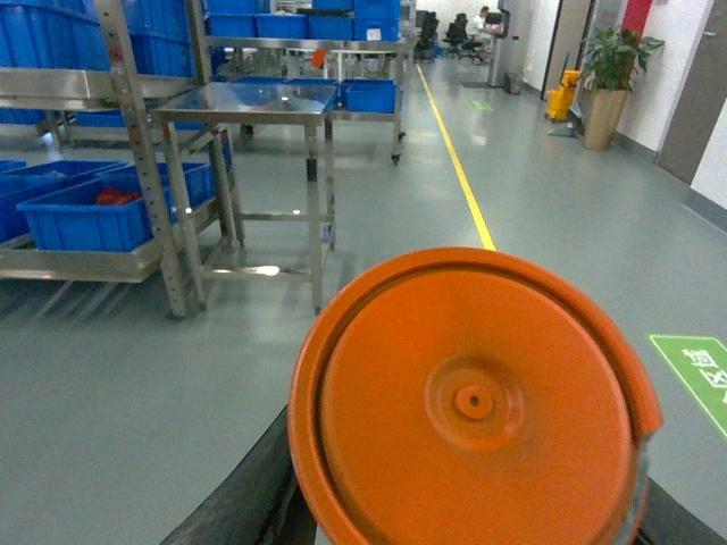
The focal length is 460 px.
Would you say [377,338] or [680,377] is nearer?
[377,338]

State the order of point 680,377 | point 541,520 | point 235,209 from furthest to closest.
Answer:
point 235,209 > point 680,377 > point 541,520

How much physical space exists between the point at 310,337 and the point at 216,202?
228.8 cm

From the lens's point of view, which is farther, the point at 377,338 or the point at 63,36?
the point at 63,36

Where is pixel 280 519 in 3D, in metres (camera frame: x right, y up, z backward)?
(-0.014, -0.036, -0.069)

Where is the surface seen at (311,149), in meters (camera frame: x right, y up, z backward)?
(-0.196, 0.435, -1.475)

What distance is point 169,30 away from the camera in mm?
1717

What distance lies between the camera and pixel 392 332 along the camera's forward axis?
0.220 feet

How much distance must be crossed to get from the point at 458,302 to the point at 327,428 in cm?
2.6

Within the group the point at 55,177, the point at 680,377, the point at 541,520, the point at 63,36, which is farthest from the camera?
the point at 55,177

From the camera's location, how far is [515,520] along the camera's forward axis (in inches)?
2.53

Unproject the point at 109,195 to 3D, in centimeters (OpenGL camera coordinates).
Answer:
(-104.5, 35.0, -180.7)

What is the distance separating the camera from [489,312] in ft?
0.219

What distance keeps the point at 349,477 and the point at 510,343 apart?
0.030 meters

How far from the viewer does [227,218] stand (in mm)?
2229

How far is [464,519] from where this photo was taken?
0.064m

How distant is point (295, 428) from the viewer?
66mm

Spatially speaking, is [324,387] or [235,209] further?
[235,209]

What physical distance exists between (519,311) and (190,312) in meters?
1.909

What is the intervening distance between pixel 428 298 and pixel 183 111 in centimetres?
157.4

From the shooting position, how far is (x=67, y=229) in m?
1.471

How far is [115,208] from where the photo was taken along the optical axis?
1.435 meters

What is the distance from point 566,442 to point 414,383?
0.023m
